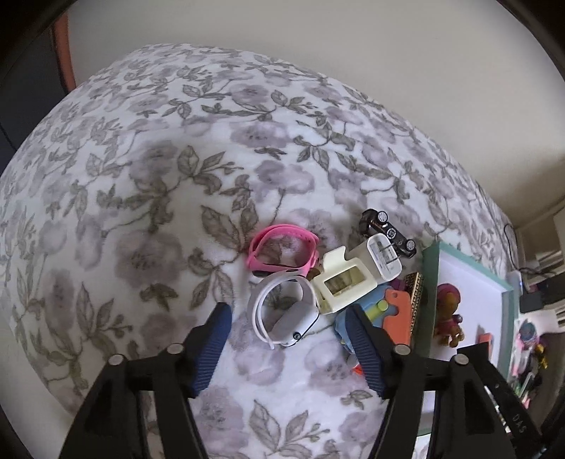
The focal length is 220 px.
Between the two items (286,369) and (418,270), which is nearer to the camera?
(286,369)

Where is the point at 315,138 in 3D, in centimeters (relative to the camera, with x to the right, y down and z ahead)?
(4.0, -14.7, 26.3)

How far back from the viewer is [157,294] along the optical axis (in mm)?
162

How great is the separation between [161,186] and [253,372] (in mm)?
201

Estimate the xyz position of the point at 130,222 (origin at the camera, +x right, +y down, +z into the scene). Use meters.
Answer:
(-0.156, -0.026, 0.176)

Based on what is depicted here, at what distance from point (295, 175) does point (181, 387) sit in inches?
8.89

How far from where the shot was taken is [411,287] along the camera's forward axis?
0.201 m

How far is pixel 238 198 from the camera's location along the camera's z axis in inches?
8.26

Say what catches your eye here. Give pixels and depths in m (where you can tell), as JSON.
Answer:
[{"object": "white charger", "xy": [383, 258], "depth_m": 0.177}, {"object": "white watch", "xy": [286, 318], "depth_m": 0.171}, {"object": "black toy car", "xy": [388, 231], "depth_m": 0.203}, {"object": "pink band", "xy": [283, 249]}, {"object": "cream holder", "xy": [344, 286], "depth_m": 0.177}]

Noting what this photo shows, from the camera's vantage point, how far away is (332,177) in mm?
246

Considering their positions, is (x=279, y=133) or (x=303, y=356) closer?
(x=303, y=356)

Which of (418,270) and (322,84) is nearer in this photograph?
(418,270)

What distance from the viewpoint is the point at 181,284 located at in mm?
171

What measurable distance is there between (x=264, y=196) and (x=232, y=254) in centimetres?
6.9

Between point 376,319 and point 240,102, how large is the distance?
13.01 inches

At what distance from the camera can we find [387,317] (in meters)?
0.173

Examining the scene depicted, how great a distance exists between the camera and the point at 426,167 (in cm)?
31.2

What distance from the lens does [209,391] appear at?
0.145 metres
